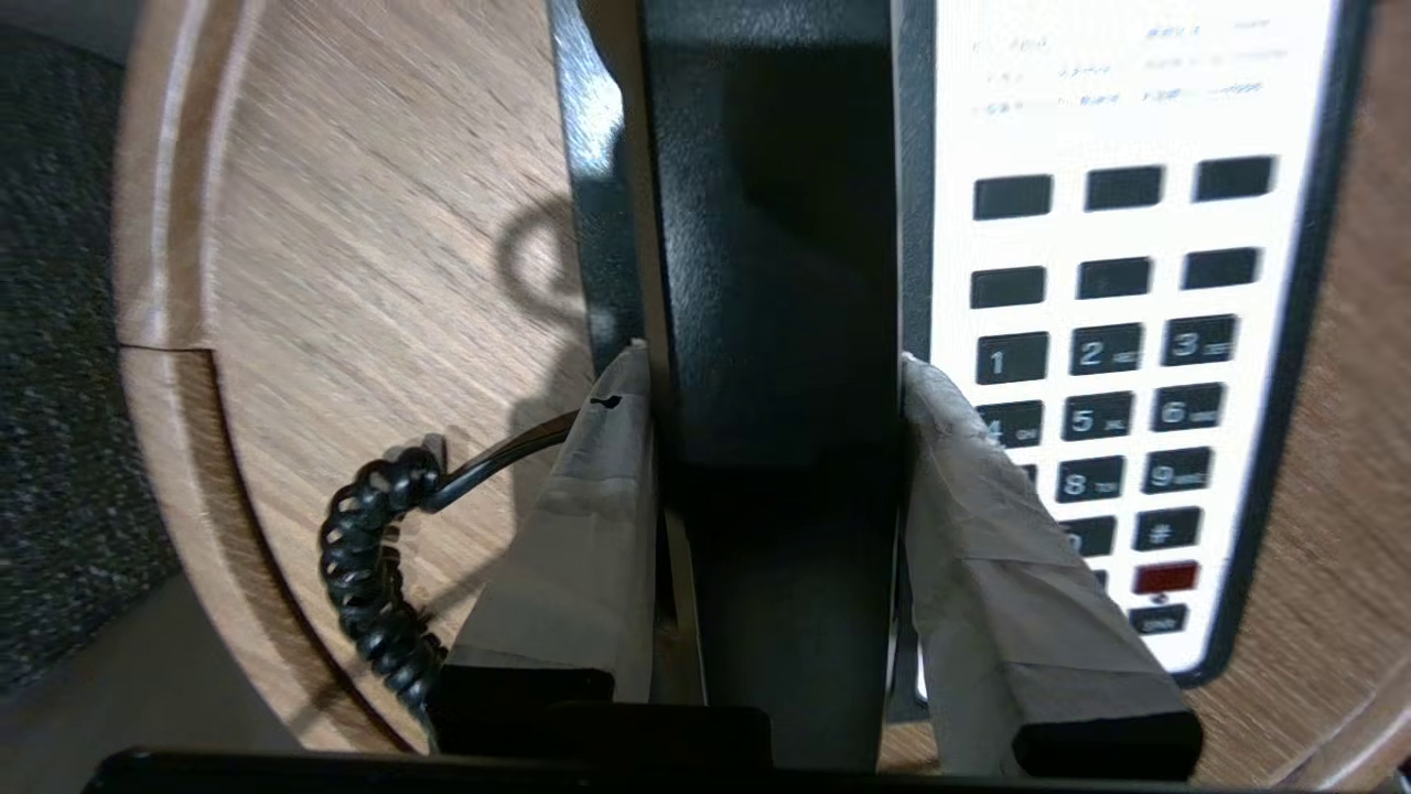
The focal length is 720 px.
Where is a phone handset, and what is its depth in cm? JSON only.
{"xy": [771, 253], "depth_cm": 11.0}
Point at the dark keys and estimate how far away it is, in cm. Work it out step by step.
Position in the image: (1108, 353)
Edges: (1072, 352), (1140, 346)
Span in the image = sqrt((1140 - 1072)^2 + (352 - 346)^2) = 68 px
Actual span: about 1.5 cm
Distance from the camera = focal length * actual span / span in the image = 720 * 1.5 / 68 = 15.9 cm
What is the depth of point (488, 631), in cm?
8.3
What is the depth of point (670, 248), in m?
0.110
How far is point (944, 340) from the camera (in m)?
0.152
